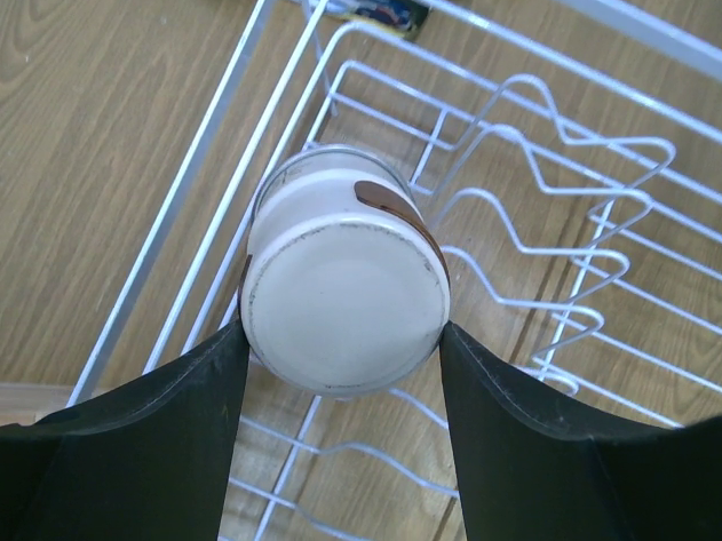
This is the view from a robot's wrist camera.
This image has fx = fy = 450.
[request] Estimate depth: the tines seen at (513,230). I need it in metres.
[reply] Looks like 0.272 m.
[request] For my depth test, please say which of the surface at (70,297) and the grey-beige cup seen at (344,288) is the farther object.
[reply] The surface at (70,297) is the farther one.
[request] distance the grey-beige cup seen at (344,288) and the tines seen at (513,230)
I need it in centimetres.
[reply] Close to 17.7 cm.
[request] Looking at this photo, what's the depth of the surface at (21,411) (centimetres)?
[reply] It's 20.4 cm away.
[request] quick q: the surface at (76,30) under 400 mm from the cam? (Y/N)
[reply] Y
